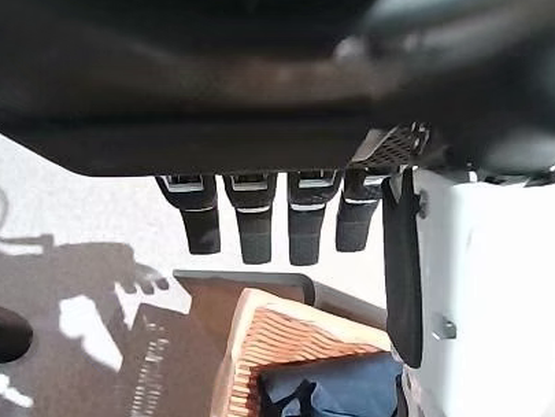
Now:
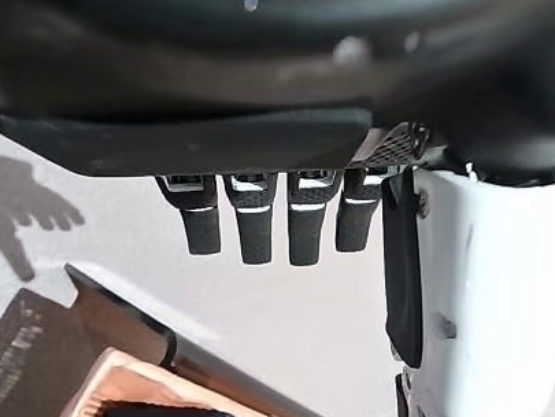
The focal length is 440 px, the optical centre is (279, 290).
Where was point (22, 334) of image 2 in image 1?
[152, 348]
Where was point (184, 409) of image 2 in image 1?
[344, 357]
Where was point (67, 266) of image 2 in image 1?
[175, 272]
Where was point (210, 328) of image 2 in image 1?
hidden
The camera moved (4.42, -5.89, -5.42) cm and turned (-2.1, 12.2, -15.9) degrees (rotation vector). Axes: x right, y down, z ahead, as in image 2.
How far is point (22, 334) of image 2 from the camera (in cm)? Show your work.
Same point in image 1: (152, 348)
Lens distortion: small
Corrected for the turn = (152, 348) rotated by (2.1, -12.2, 15.9) degrees = (34, 282)
Parallax in y = 282 - 334 = -52 px
Pixels from centre = 282 - 290 = -8 px
Depth = (focal length * move down - pixels from centre * move ahead) / parallax = (440 * (-5.89) - (-8) * (-5.42)) / (-52) = (-2591.6 - 43.36) / (-52) = -2634.96 / (-52) = 50.7 cm
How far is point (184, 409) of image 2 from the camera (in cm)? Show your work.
Same point in image 1: (344, 357)
Lens distortion: small
Corrected for the turn = (344, 357) rotated by (2.1, -12.2, 15.9) degrees = (232, 343)
Parallax in y = 343 - 409 = -66 px
Pixels from centre = 343 - 290 = 53 px
Depth = (focal length * move down - pixels from centre * move ahead) / parallax = (440 * (-5.89) - 53 * (-5.42)) / (-66) = (-2591.6 - (-287.26)) / (-66) = -2304.34 / (-66) = 34.9 cm
